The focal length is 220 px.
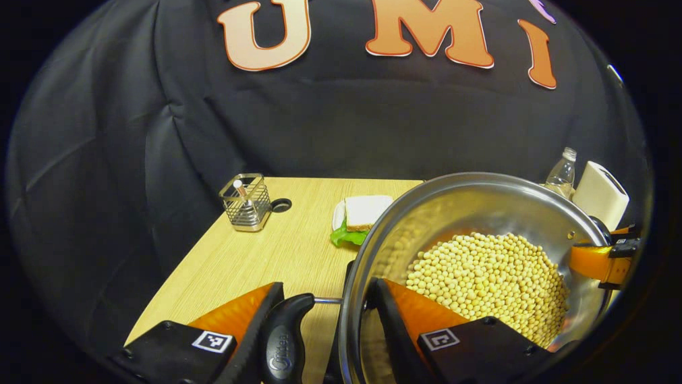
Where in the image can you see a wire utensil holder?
(246,201)

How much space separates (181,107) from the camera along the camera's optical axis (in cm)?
49.9

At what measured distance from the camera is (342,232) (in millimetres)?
397

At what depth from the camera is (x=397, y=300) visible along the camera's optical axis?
10.6cm

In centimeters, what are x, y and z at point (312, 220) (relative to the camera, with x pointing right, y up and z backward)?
(-6.2, -7.2, -47.1)

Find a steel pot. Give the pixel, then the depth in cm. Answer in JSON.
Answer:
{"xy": [484, 201], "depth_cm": 18.6}

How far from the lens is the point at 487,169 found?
1.851ft

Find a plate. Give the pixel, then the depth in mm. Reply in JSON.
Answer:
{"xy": [338, 216], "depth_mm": 443}

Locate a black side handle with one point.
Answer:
(290, 353)

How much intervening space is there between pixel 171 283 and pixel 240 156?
1.651 ft

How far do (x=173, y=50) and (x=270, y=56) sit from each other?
36.6 cm

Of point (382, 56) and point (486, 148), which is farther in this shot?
point (486, 148)

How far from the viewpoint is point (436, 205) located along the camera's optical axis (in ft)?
0.579

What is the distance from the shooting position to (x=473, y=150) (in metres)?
0.531

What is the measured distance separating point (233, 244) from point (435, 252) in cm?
38.5

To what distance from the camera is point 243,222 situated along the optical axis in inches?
16.74

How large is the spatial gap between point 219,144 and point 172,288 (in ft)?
1.705

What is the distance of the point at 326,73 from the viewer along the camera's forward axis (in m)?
0.450

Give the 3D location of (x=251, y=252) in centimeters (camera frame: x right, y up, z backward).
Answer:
(-17.3, -13.8, -38.5)

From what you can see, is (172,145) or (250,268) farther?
(172,145)

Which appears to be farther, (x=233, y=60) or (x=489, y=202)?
(x=233, y=60)
